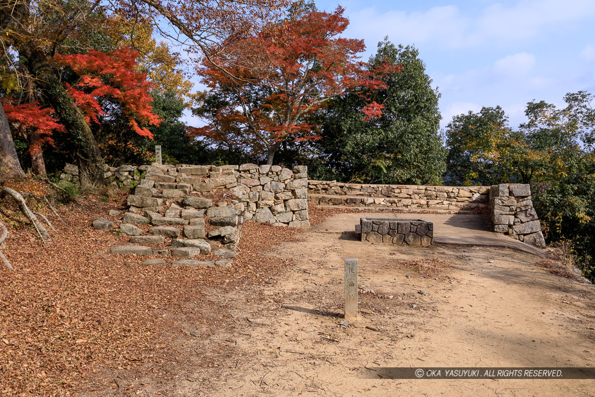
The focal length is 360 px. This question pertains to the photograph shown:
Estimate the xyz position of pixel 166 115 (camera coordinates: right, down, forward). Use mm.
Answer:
(-5350, -3393, 14844)

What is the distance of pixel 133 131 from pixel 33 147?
145 inches

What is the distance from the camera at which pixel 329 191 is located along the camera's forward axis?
48.6 feet

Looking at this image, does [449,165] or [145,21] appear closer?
[145,21]

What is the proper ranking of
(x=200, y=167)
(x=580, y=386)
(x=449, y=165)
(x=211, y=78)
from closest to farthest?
1. (x=580, y=386)
2. (x=200, y=167)
3. (x=211, y=78)
4. (x=449, y=165)

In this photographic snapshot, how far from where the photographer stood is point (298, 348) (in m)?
4.04

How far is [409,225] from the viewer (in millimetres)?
9297

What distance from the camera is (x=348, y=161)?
15.7 meters

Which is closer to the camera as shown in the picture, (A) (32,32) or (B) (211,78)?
(A) (32,32)

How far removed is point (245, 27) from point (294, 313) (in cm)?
682

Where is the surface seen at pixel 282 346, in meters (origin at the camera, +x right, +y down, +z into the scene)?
(-0.17, 1.66, 4.09)

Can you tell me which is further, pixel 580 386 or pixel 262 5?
pixel 262 5

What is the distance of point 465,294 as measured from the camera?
588cm

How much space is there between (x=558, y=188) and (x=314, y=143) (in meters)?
8.92

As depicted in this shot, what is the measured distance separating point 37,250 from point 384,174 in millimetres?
12366

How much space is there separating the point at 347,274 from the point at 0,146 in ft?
24.8

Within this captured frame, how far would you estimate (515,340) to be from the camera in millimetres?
4301

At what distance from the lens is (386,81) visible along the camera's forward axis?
1527 centimetres

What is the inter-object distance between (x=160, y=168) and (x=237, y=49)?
3931 millimetres

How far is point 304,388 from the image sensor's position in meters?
3.31

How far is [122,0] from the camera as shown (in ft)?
28.0

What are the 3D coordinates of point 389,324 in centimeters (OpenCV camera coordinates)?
(118, 162, 468)

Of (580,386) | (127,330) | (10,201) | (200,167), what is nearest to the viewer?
(580,386)
